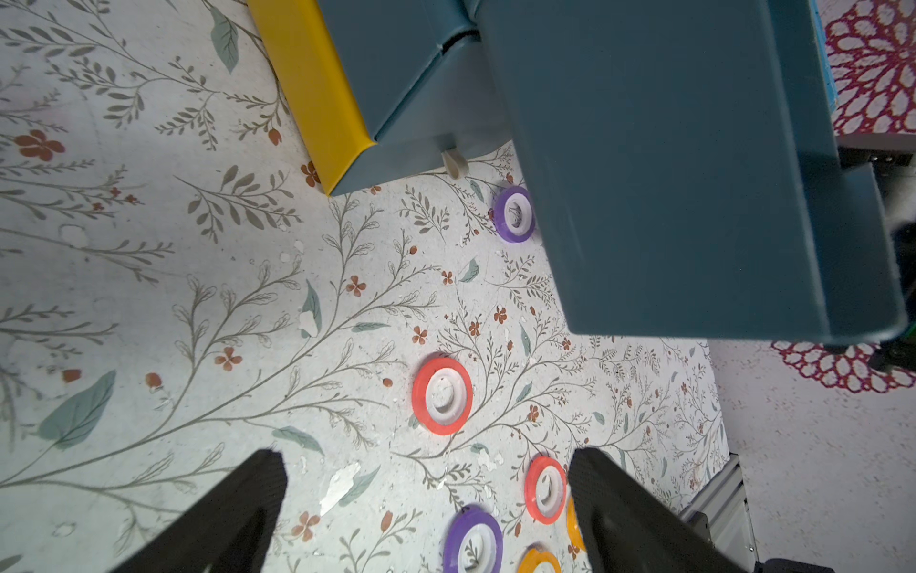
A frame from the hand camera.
> If a hand at the photo's centre reaches for the yellow strip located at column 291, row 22, does it go right or left?
left
> To swap the places of the purple tape roll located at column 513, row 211 and the yellow strip, which way in the image must the yellow strip move, left or right?
right
> First claim: the yellow strip is not nearer the camera than the purple tape roll. Second claim: the purple tape roll is not nearer the camera than the yellow strip. Which is accurate, the second claim or the first claim?
the second claim
> If the camera fired its flash, would the yellow strip catch less of that light than the purple tape roll?
no
> A scanner reads this picture one horizontal line at a time, beginning with the top line. Which of the yellow strip or the purple tape roll does it reach first?
the yellow strip
> If the gripper pushed the purple tape roll sideways away from itself, which way would the purple tape roll slide, right or left, from the camera's view?
right
